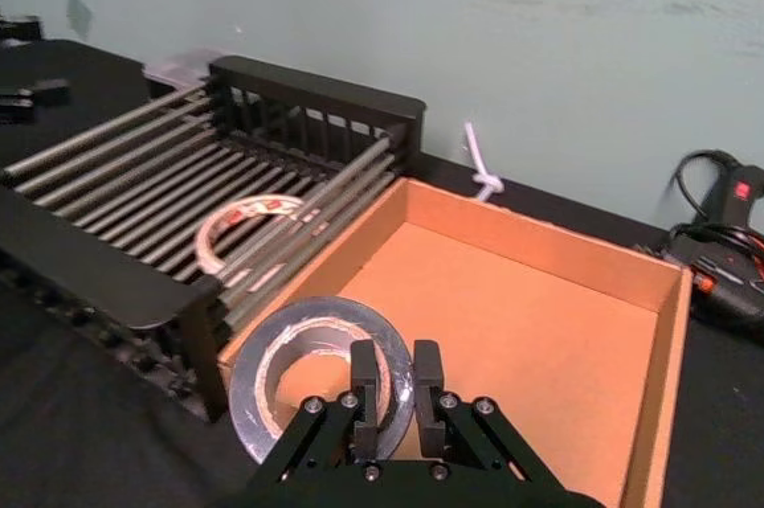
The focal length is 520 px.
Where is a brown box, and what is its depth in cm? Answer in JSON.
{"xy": [554, 322], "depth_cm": 33.1}
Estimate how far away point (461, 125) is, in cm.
48.3
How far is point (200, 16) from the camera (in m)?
0.624
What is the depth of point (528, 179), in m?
0.470
